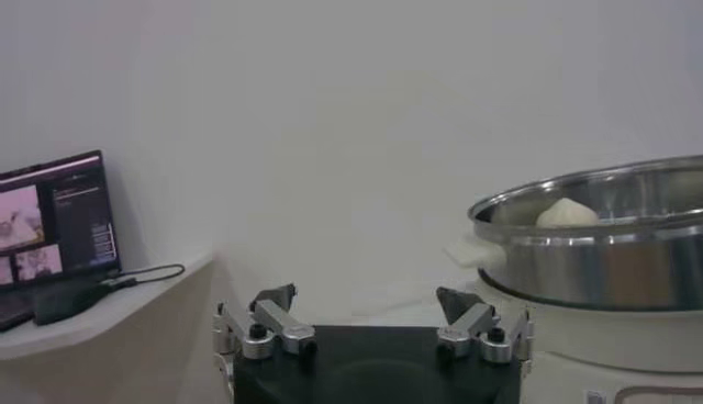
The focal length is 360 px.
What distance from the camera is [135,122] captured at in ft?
2.37

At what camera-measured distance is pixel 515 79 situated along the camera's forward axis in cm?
67.6

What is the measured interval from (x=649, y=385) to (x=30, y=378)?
1107mm

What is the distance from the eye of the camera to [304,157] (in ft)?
2.34

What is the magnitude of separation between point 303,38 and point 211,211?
0.39 metres

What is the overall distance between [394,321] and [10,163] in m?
0.85

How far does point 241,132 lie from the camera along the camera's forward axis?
71.4 cm

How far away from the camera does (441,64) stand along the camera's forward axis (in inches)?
26.80

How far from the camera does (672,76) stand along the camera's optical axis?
657 millimetres

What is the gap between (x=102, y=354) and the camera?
78.1 centimetres

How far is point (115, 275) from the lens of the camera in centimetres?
68.7

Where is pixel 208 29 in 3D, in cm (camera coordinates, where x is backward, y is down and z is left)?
(-69.5, -33.8, 28.2)

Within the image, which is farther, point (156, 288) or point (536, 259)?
point (156, 288)

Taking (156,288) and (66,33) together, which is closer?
(156,288)

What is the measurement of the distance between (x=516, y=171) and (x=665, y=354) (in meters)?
0.47

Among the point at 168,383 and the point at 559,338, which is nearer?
the point at 559,338

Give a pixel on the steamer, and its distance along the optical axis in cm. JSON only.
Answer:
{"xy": [593, 253], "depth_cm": 27.6}

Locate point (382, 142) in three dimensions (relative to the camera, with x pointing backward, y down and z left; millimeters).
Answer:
(-703, -119, -57)
